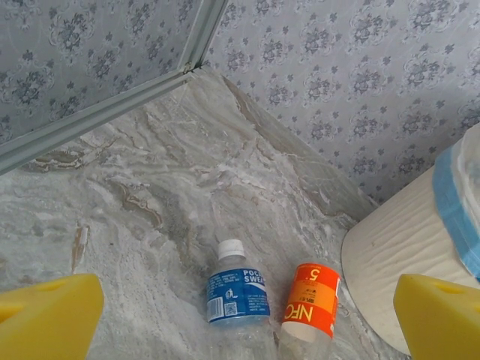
[request] Which way do you tap the blue-labelled bottle at pixel column 237, row 304, right or left in this view, to open the gap between it and the orange-label bottle at pixel column 313, row 292?
[reply] Left.
[request] From the camera's own point of view, is the orange-label bottle at pixel column 313, row 292 toward its left or right?
[reply] Right.
